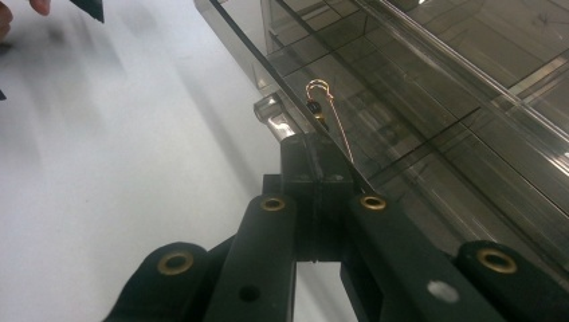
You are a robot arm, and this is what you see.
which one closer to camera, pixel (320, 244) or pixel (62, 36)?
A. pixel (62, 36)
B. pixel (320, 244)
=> B
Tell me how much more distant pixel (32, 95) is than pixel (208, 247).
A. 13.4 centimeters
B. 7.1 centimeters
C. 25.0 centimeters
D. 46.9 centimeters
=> B
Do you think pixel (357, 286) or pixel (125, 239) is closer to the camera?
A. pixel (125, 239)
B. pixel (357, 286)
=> B
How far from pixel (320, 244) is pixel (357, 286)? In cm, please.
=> 1.7 centimeters
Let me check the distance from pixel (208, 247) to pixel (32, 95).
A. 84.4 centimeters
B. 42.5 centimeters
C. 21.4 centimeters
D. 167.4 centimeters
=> C
